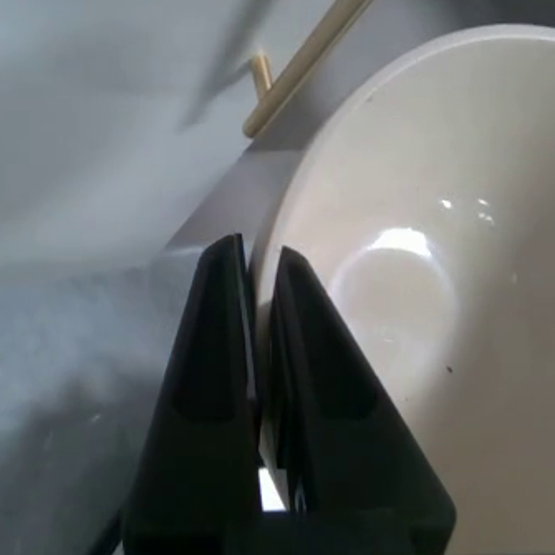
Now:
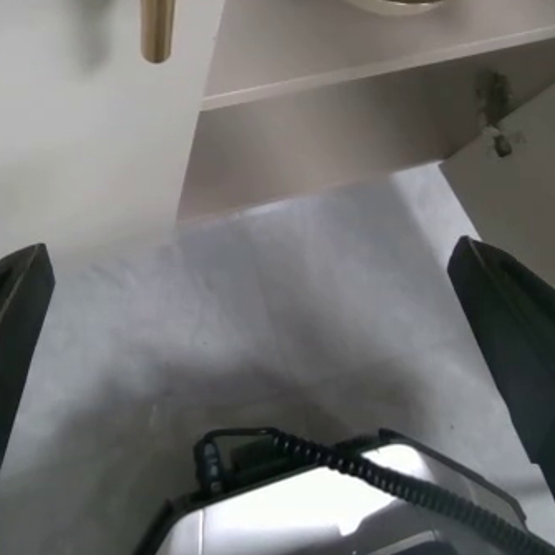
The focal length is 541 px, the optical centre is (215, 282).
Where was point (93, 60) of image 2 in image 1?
[190, 122]
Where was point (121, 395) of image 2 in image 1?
[83, 400]
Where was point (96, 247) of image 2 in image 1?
[91, 262]
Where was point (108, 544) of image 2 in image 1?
[56, 545]
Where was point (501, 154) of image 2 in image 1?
hidden
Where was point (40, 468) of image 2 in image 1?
out of view
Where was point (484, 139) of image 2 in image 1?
hidden
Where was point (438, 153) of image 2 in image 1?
hidden
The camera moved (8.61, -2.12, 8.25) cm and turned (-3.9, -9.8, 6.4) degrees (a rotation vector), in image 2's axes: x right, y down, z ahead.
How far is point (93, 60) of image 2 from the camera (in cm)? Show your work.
Match in image 1: (190, 122)
Lens distortion: small
Corrected for the turn = (190, 122) rotated by (3.9, 9.8, -6.4) degrees = (263, 79)
Shift in x = 263 − 93 = 170 px
Pixels from centre = 263 − 215 = 48 px
Depth = (focal length × move right − pixels from centre × move ahead) / shift = (541 × 8.61 − 48 × 8.25) / 170 = (4658.01 − 396) / 170 = 4262.01 / 170 = 25.1 cm
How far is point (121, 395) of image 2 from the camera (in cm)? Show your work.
Match in image 1: (83, 400)
Lens distortion: small
Corrected for the turn = (83, 400) rotated by (3.9, 9.8, -6.4) degrees = (190, 368)
Shift in x = 190 − 121 = 69 px
Pixels from centre = 190 − 215 = -25 px
Depth = (focal length × move right − pixels from centre × move ahead) / shift = (541 × 8.61 − (-25) × 8.25) / 69 = (4658.01 − (-206.25)) / 69 = 4864.26 / 69 = 70.5 cm
